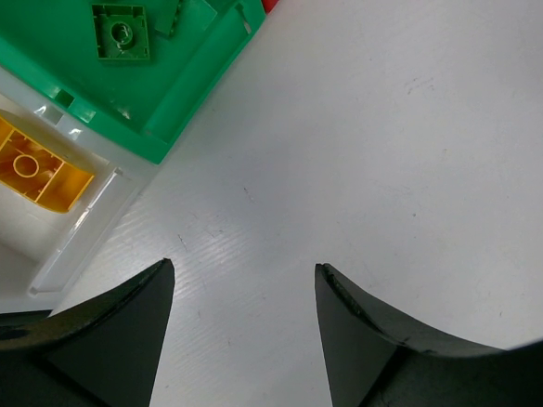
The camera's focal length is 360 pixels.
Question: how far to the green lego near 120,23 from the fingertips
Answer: About 17.3 cm.

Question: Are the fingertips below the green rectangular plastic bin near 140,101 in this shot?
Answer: Yes.

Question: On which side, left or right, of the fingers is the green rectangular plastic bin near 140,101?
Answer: Left.

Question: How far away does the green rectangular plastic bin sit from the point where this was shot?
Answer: About 25.1 cm.

